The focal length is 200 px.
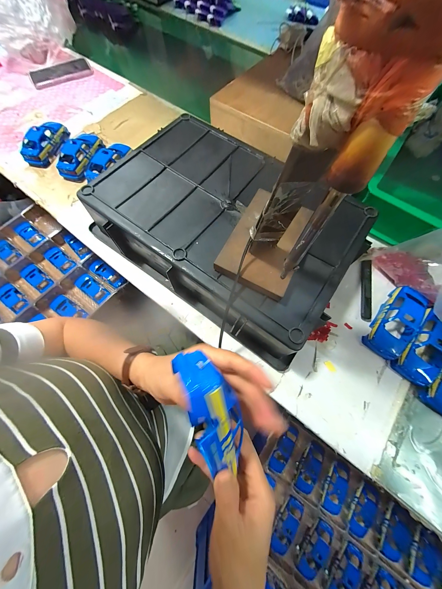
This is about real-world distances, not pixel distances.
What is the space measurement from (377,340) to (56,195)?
70.1 centimetres

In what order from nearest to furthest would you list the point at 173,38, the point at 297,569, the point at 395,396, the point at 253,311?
the point at 253,311, the point at 395,396, the point at 297,569, the point at 173,38

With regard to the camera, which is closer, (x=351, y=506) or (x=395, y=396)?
(x=395, y=396)

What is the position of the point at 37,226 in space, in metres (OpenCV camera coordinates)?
(-0.646, -0.241, 0.690)

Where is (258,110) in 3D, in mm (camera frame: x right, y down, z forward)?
(85, -418, 445)

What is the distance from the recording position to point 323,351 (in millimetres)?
327

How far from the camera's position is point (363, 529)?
0.536 m

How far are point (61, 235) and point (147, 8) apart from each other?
3.252 feet

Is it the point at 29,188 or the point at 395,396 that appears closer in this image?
the point at 395,396

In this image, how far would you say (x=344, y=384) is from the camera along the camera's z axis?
1.017 feet

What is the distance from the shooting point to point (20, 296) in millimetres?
579

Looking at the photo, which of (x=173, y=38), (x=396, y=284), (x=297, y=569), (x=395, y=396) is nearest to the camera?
(x=395, y=396)

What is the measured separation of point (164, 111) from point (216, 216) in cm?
45.4

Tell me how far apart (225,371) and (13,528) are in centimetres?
16.8

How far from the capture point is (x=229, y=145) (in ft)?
1.183

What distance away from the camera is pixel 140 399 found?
35.3cm

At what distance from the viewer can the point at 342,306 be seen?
351 millimetres

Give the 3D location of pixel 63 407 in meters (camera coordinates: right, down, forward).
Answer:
(-0.172, 0.123, 0.213)

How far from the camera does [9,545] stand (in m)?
0.120

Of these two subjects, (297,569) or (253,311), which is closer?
(253,311)

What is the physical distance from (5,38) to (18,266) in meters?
0.646

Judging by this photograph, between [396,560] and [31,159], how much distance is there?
4.465ft

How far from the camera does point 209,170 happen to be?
0.343 meters
